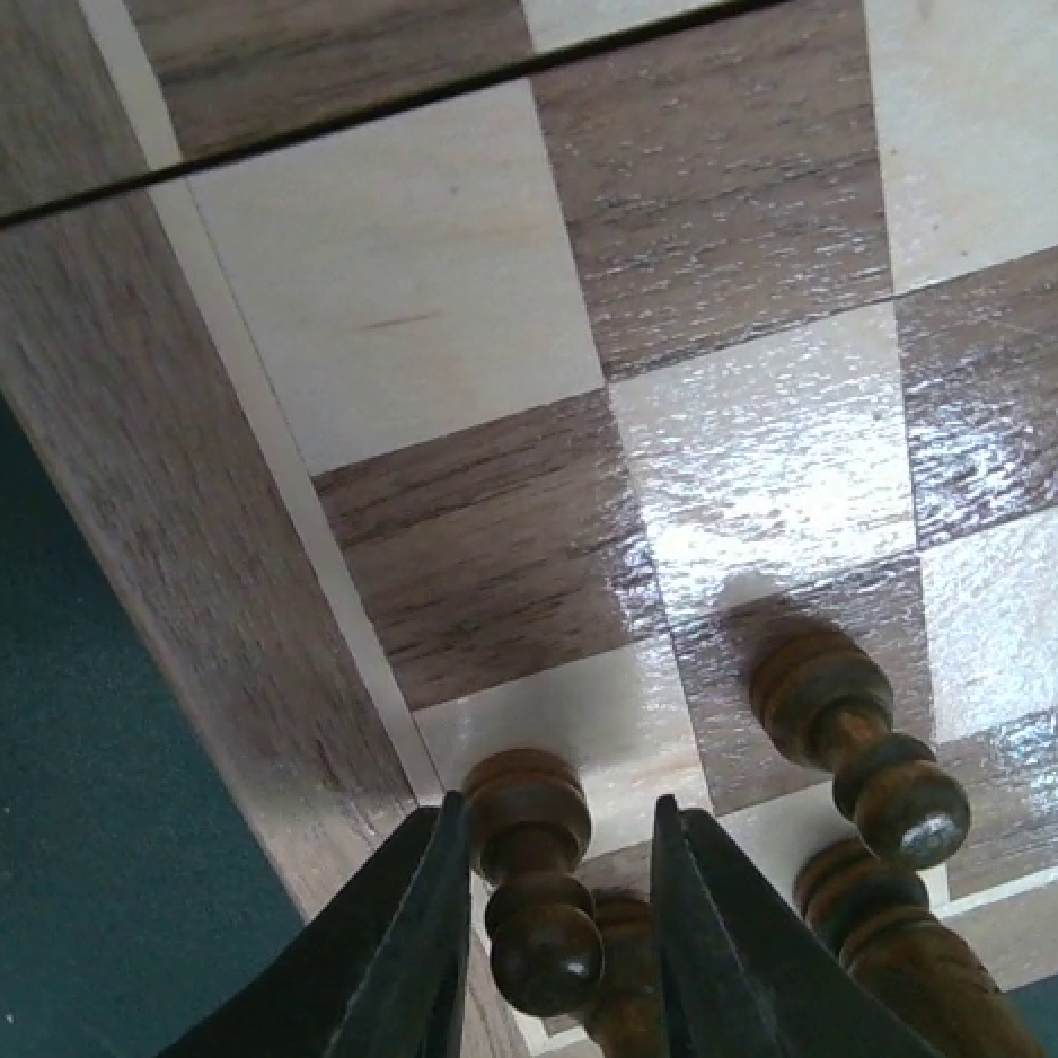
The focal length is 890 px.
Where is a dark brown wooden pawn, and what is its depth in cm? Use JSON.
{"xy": [822, 700], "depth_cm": 9.8}
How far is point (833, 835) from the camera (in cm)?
11.9
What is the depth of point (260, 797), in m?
0.102
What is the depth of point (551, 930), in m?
0.084
